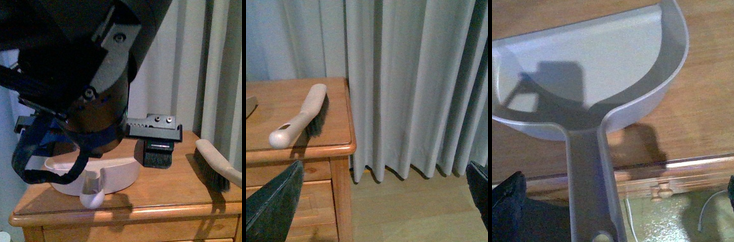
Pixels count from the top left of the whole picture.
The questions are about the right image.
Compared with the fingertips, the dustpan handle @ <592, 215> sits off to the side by 1.6 cm to the left.
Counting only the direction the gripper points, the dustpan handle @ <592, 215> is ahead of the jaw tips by 3.4 cm.
